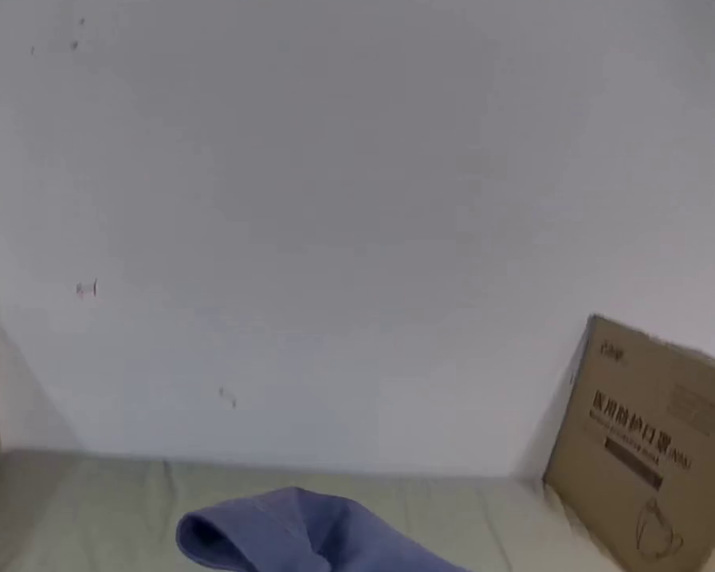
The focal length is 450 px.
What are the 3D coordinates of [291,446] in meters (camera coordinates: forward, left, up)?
(1.018, 0.156, -0.378)

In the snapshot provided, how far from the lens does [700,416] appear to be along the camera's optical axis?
0.76 metres

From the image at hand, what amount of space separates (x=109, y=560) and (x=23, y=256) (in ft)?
2.22

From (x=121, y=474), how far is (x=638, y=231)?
4.859 ft

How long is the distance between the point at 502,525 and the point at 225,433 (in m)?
0.69

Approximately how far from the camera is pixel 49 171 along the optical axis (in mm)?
823

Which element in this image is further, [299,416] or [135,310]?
[299,416]

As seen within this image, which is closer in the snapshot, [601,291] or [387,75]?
[387,75]

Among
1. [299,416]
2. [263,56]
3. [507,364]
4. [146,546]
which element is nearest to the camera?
[146,546]

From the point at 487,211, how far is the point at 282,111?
50.9 cm

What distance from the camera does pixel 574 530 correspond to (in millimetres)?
926

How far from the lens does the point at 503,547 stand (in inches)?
31.97

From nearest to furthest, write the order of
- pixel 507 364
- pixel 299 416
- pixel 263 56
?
pixel 263 56 < pixel 299 416 < pixel 507 364

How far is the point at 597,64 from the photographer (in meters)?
1.08

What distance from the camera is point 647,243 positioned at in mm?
1186

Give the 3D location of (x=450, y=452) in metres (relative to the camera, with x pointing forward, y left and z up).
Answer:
(1.121, -0.254, -0.426)

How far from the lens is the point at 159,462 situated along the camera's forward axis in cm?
91.8

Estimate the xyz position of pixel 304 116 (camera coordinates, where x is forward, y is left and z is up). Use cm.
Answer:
(94.2, 10.2, 36.6)

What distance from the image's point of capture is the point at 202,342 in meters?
0.95

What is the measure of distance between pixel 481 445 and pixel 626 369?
436 mm

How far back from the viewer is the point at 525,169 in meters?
1.07

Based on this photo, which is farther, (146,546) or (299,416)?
(299,416)

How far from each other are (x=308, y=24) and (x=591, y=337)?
1041 mm
